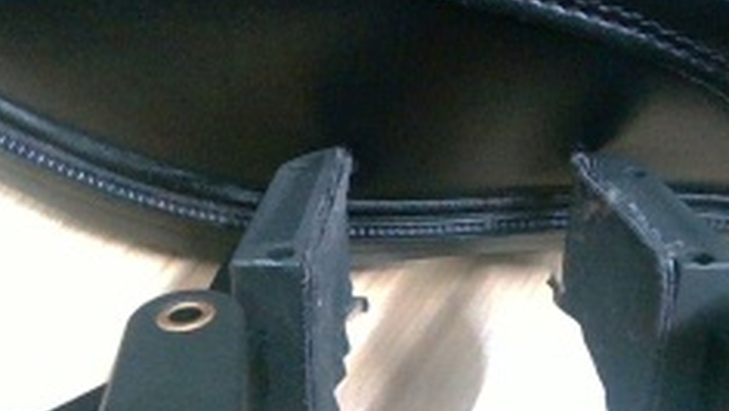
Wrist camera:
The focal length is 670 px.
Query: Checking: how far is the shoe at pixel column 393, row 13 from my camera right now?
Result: approx. 10.6cm
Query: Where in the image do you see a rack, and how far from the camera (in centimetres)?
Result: not visible
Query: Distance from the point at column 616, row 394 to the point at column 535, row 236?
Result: approx. 3.6cm
